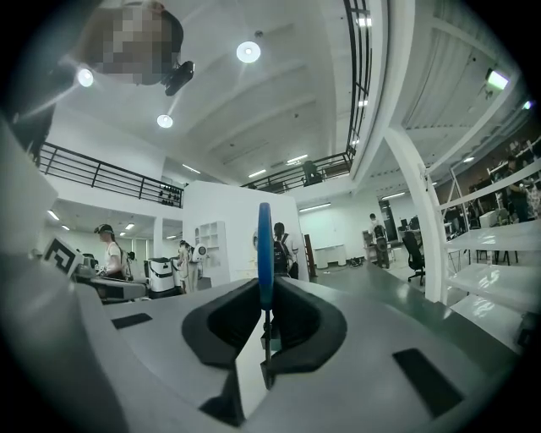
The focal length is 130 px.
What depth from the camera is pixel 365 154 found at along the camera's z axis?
217.8 centimetres

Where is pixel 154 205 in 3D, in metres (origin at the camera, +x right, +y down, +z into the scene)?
(-3.663, -0.265, 3.291)

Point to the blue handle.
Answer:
(265, 254)

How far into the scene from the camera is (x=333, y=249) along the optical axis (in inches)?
163.17

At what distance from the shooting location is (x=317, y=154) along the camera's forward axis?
6748 millimetres

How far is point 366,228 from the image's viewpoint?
3933 mm

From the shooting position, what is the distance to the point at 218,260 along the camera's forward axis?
9.499 ft

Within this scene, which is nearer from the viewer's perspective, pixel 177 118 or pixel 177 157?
pixel 177 118

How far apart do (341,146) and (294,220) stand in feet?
21.294

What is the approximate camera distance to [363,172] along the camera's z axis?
259.9 cm

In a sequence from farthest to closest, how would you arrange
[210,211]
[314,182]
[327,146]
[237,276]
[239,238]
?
[327,146]
[314,182]
[210,211]
[239,238]
[237,276]

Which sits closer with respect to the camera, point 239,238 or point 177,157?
point 239,238

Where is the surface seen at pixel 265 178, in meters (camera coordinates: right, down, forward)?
(-0.102, -1.374, 4.737)

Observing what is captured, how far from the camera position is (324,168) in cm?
396.0

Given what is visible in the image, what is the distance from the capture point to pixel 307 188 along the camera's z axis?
3.978 metres

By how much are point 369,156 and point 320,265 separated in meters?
3.662

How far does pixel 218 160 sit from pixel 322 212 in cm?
601.2

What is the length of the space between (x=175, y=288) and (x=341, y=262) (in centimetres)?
517.8
